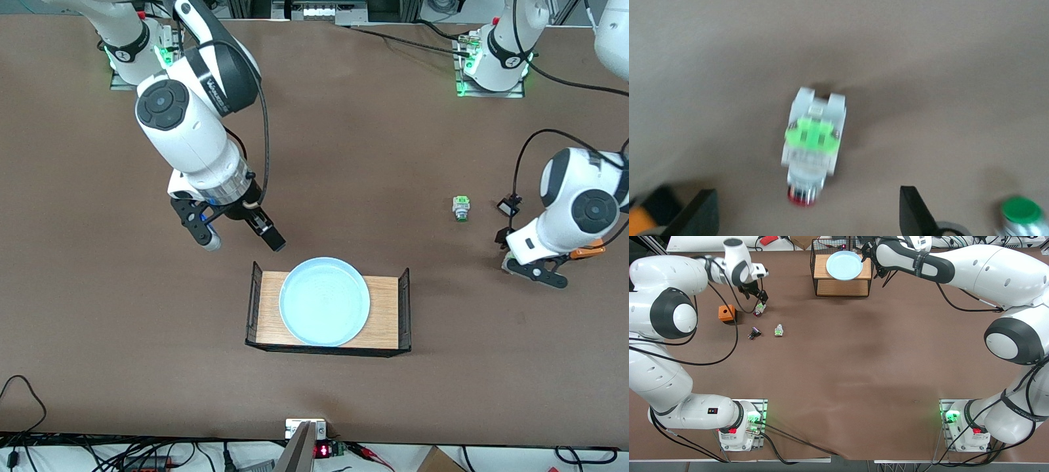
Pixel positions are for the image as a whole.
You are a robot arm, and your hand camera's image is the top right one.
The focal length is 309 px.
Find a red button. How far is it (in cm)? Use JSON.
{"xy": [811, 138], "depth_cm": 20.6}
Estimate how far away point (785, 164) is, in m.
0.241
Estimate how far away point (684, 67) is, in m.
0.224
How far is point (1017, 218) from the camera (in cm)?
22.0
